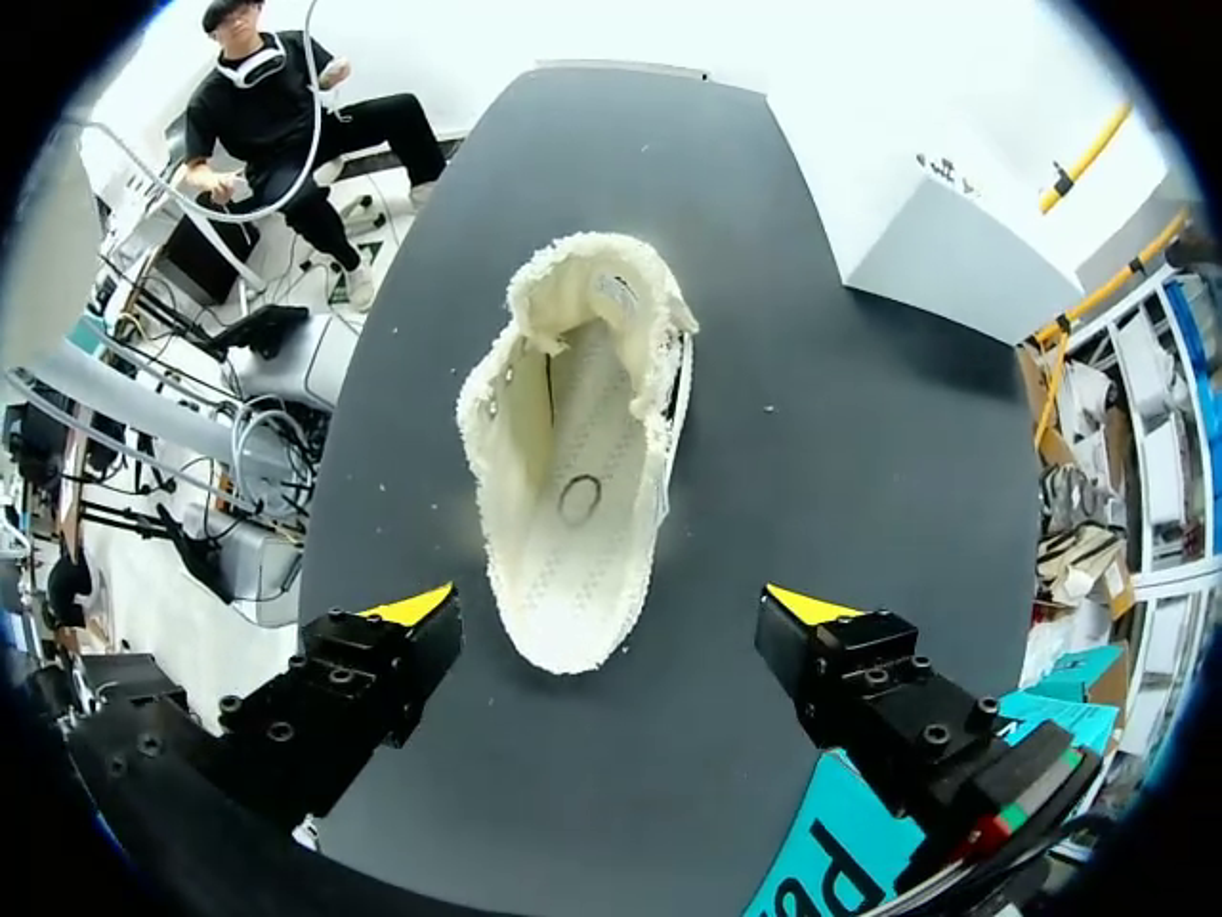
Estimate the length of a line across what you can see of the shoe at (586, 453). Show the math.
True size ≈ 8.1 cm
Opposite edges: (460, 429), (668, 470)
Apparent size = √((668 - 460)² + (470 - 429)²) = 212 px
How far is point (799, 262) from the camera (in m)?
0.292
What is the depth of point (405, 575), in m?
0.227
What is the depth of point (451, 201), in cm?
30.4
